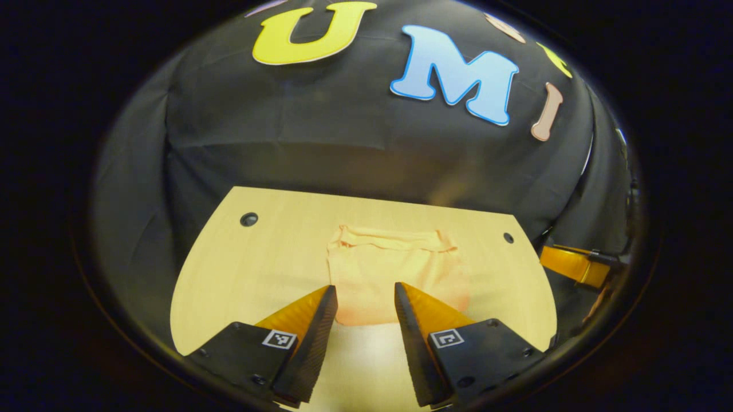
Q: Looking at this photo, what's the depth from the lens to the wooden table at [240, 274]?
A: 0.329 meters
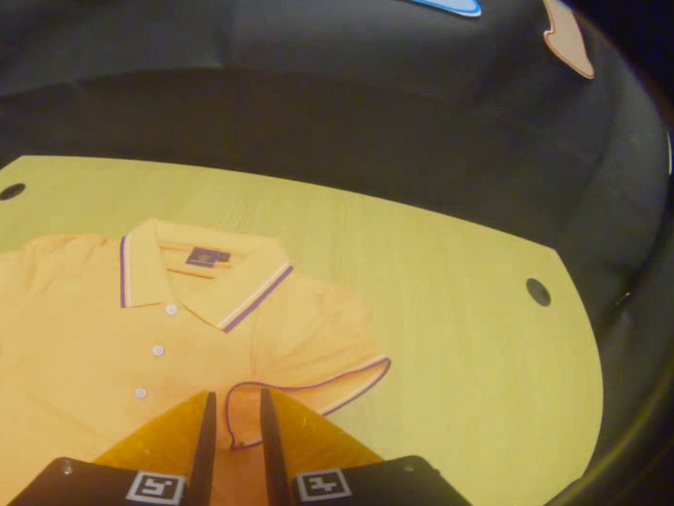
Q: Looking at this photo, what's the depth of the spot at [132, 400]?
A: 0.160 meters
